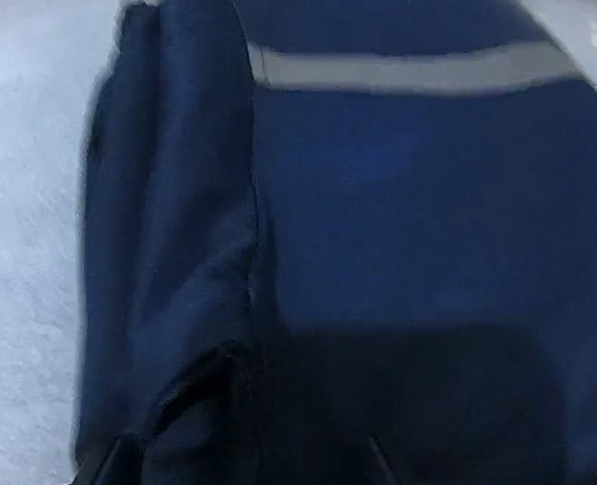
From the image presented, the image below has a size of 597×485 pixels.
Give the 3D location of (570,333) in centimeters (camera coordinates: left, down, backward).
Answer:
(-8.8, 2.5, -12.9)

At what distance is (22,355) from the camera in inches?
5.41

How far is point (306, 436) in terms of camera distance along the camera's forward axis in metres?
0.107

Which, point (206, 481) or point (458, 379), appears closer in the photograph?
point (206, 481)

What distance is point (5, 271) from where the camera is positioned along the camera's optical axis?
0.524 ft

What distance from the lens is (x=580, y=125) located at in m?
0.187

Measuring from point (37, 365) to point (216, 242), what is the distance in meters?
0.079

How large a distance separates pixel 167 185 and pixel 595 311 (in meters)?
0.143

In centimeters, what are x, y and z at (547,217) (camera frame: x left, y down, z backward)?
(-9.2, -1.3, -15.4)

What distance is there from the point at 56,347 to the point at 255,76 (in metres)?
0.128

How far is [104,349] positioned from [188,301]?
0.029 metres

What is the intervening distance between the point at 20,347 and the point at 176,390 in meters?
0.087

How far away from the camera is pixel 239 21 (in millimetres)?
193

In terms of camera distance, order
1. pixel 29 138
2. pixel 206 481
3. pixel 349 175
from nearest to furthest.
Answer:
pixel 206 481 < pixel 349 175 < pixel 29 138

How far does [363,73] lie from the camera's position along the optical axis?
19.2cm

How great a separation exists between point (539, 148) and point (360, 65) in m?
0.084

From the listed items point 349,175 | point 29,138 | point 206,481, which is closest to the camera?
point 206,481

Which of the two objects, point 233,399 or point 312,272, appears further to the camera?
point 312,272

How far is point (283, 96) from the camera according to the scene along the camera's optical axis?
0.177 m

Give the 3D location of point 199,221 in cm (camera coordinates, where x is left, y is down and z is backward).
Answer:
(2.7, -0.6, -12.5)

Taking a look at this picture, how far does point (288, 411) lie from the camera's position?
111 millimetres

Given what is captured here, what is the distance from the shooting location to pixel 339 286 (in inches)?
5.30

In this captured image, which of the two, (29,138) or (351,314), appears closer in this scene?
(351,314)
